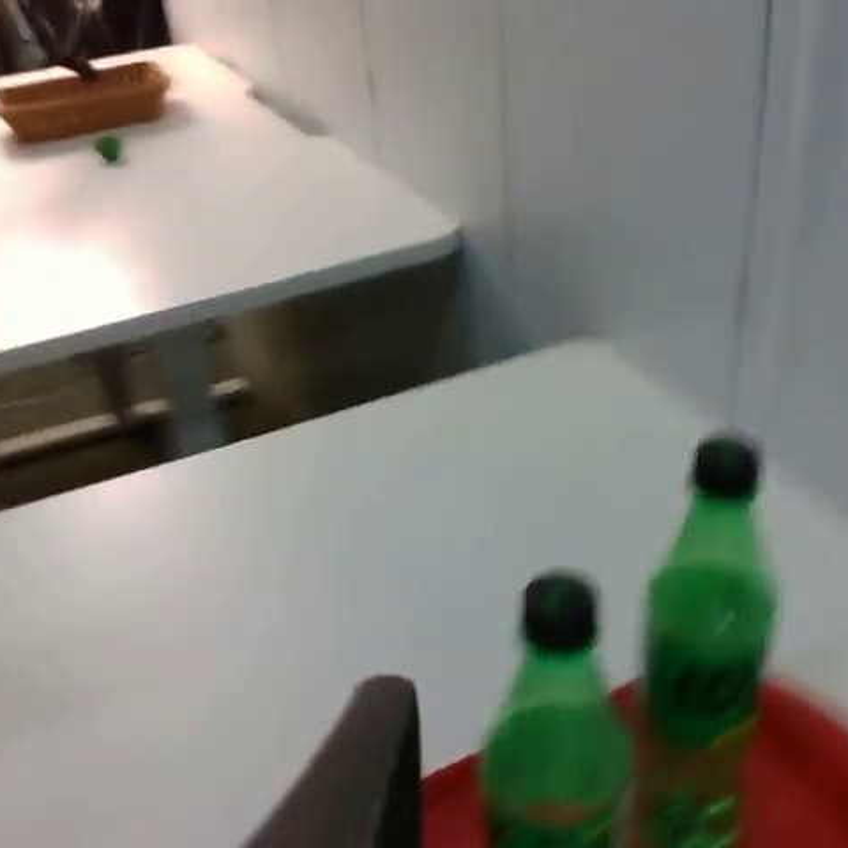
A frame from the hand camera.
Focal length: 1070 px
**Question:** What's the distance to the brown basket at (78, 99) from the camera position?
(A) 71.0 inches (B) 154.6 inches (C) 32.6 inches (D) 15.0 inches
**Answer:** A

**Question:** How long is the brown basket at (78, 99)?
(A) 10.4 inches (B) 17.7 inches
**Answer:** A

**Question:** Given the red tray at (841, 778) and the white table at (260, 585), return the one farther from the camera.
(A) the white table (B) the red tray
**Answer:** A

